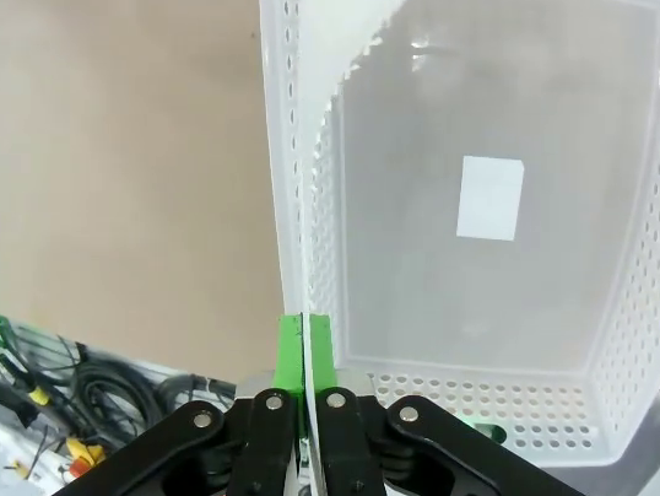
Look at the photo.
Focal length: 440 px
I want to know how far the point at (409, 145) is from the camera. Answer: 24.3 cm
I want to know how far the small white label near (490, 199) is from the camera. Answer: 24.6 cm
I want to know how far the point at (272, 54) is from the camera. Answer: 16.8 cm
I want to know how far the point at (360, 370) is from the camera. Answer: 32.0 cm
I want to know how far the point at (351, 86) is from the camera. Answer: 23.5 cm
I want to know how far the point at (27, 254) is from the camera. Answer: 37.0 cm
